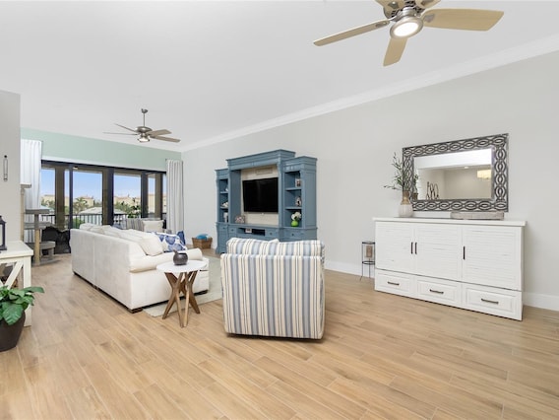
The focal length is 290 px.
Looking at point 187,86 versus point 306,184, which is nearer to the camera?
point 187,86

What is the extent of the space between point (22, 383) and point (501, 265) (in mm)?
4103

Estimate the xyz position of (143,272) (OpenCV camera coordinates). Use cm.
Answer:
(-149, 68, 317)

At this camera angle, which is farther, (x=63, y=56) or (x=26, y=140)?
(x=26, y=140)

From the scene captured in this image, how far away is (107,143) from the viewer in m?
7.28

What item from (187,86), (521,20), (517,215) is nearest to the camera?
(521,20)

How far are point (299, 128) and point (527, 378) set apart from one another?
182 inches

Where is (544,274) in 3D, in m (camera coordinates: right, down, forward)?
(2.87, 0.70, 3.07)

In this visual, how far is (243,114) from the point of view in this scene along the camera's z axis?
18.2ft

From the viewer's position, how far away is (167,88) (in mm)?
4246

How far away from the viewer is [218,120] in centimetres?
592

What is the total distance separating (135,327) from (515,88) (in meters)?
4.77

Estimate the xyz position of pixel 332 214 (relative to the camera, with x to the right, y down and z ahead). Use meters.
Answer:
(0.92, 0.07, 4.97)

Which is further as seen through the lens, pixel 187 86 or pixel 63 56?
pixel 187 86

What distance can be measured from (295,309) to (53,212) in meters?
6.98

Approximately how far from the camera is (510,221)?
9.53ft

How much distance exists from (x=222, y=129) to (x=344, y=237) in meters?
3.78

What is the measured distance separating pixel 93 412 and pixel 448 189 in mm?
4082

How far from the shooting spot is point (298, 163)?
509cm

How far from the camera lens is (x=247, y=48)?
3202mm

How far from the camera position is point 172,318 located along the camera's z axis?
294 cm

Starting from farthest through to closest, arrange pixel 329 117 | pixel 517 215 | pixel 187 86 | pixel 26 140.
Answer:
pixel 26 140
pixel 329 117
pixel 187 86
pixel 517 215

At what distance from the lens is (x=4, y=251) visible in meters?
2.67
